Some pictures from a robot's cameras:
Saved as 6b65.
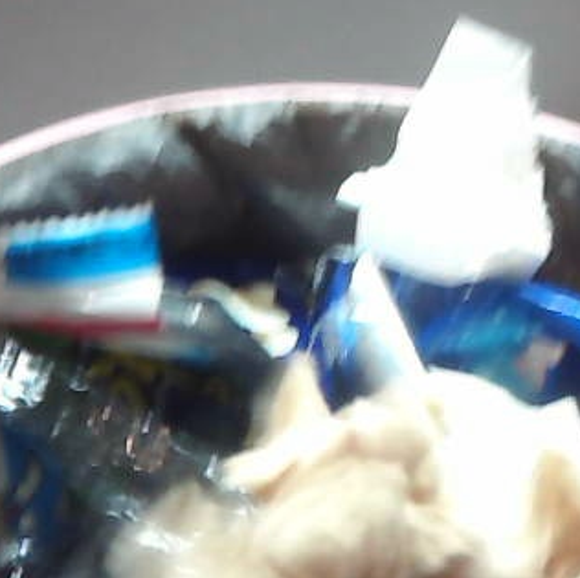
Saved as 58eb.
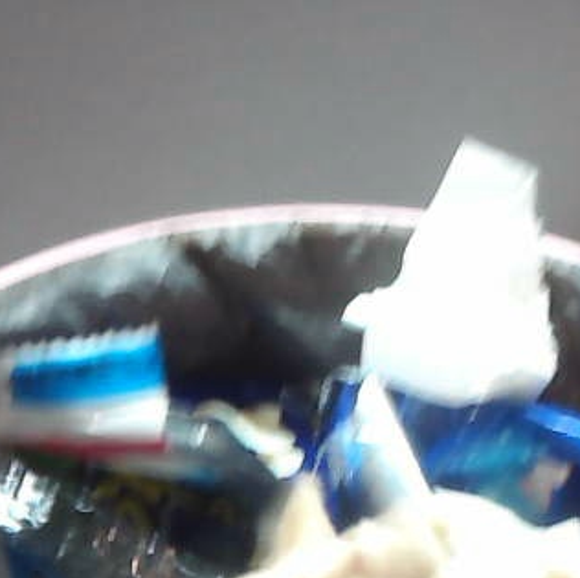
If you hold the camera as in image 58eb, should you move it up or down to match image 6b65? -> down
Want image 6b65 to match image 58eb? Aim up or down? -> up
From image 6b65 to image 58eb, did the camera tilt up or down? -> up
